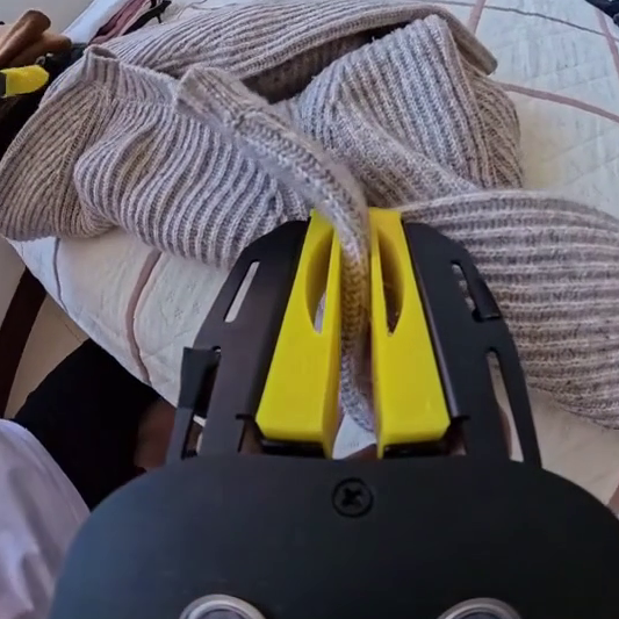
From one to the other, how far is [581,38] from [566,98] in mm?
150

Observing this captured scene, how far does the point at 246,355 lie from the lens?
0.08 metres

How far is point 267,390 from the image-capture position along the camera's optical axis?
73 mm

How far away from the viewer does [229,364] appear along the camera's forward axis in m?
0.08

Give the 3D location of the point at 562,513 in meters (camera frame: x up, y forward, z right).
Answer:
(-0.039, 0.040, 0.042)

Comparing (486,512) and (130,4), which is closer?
(486,512)

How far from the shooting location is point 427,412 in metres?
0.07

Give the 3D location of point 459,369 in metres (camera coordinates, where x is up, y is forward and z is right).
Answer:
(-0.015, 0.069, 0.034)

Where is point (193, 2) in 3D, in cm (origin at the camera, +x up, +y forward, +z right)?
(59.5, 45.2, -26.8)

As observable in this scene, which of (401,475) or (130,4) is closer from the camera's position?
(401,475)

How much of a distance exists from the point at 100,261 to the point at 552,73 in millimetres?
445

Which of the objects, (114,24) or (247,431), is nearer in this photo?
(247,431)

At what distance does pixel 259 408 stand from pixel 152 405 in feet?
1.77

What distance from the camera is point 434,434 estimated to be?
6.2 centimetres

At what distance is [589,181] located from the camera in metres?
0.16

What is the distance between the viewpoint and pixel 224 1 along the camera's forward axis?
0.41 metres

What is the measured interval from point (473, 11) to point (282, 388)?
439 mm

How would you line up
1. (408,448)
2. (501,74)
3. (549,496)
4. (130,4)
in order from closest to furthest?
1. (549,496)
2. (408,448)
3. (501,74)
4. (130,4)

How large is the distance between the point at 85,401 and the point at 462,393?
513 mm

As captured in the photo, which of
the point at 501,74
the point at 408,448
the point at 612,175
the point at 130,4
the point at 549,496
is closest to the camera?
the point at 549,496

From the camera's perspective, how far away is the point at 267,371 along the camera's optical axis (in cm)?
7.6

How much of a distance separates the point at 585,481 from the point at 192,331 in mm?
251

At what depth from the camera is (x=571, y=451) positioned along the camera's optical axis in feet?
0.43
